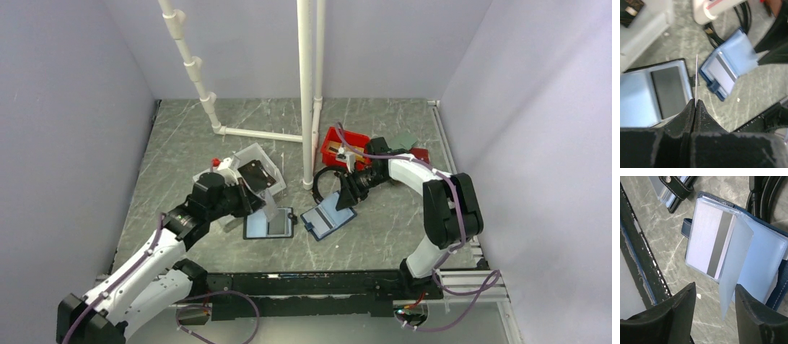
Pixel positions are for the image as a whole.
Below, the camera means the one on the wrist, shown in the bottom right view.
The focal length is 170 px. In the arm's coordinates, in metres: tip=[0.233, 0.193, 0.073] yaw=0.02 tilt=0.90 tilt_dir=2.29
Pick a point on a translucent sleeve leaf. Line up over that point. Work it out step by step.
Translucent sleeve leaf: at (735, 252)
Spot straight below the gripper: (730, 280)
Error right in the picture ≈ 0.004 m
Error up in the picture ≈ 0.029 m
Picture right, in the arm's axes = (cos(yaw), sin(yaw)) = (cos(0.02), sin(0.02)) = (1.000, 0.020)
Picture up, in the arm's axes = (-sin(yaw), cos(yaw)) = (-0.020, 1.000)
Move = error right * picture right + error up * picture up = 0.004 * (1.000, 0.020) + 0.029 * (-0.020, 1.000) = (0.003, 0.029) m
Target = tip + move = (0.233, 0.193) + (0.003, 0.029) = (0.236, 0.222) m
Distance to move = sqrt(0.003^2 + 0.029^2) = 0.029 m
Lined up before the move (within 0.02 m)? 0.029 >= 0.02, so no
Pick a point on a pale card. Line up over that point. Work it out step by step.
Pale card: at (708, 236)
Spot straight below the gripper: (730, 280)
Error right in the picture ≈ -0.050 m
Error up in the picture ≈ 0.041 m
Picture right, in the arm's axes = (cos(yaw), sin(yaw)) = (cos(0.02), sin(0.02)) = (1.000, 0.020)
Picture up, in the arm's axes = (-sin(yaw), cos(yaw)) = (-0.020, 1.000)
Move = error right * picture right + error up * picture up = -0.050 * (1.000, 0.020) + 0.041 * (-0.020, 1.000) = (-0.051, 0.040) m
Target = tip + move = (0.233, 0.193) + (-0.051, 0.040) = (0.182, 0.233) m
Distance to move = sqrt((-0.051)^2 + 0.040^2) = 0.065 m
Lined up before the move (within 0.02 m)? 0.065 >= 0.02, so no
